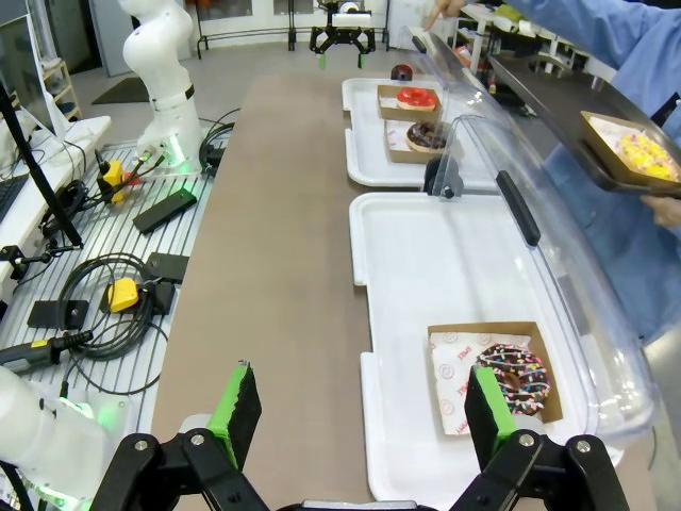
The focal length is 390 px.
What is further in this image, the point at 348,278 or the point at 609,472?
the point at 348,278

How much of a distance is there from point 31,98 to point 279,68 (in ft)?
9.643

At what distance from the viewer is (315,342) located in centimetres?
45.3

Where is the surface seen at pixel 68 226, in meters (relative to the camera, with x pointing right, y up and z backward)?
(-0.513, 0.072, -0.597)

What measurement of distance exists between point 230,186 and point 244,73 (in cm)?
304.3

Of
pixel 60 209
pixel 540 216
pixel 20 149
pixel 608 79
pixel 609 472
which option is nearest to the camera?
pixel 609 472

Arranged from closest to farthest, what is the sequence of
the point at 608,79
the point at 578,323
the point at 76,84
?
1. the point at 578,323
2. the point at 608,79
3. the point at 76,84

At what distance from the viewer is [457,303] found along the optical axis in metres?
0.482

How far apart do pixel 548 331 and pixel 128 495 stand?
49.1 centimetres

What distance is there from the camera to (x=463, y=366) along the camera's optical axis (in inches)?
16.59

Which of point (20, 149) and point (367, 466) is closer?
point (367, 466)

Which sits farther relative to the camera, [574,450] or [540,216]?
[540,216]

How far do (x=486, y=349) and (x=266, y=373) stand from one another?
0.254m

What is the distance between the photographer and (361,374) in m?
0.428

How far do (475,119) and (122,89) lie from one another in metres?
3.861

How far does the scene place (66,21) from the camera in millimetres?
2992

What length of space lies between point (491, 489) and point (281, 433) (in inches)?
13.67

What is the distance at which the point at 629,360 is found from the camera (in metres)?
0.246

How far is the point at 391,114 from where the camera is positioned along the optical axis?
2.599ft

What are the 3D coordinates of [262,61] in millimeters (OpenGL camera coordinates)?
(-775, 2005, -3388)

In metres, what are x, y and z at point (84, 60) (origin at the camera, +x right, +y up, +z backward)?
(-3.240, 2.583, -3.605)

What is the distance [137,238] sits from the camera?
767mm

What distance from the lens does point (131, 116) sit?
2.669m
